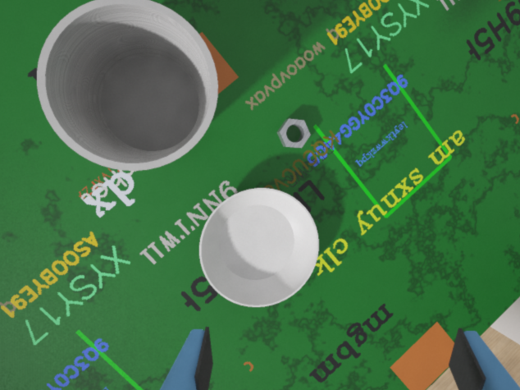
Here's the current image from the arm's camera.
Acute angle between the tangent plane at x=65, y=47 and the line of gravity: 3°
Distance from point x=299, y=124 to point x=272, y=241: 8.5 cm
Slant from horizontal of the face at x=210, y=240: 45°
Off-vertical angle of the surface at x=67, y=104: 3°
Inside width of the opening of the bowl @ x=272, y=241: 7.8 cm
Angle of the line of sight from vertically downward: 11°
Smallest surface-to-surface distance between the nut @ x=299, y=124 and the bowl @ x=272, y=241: 3.2 cm
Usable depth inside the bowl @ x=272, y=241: 1.6 cm
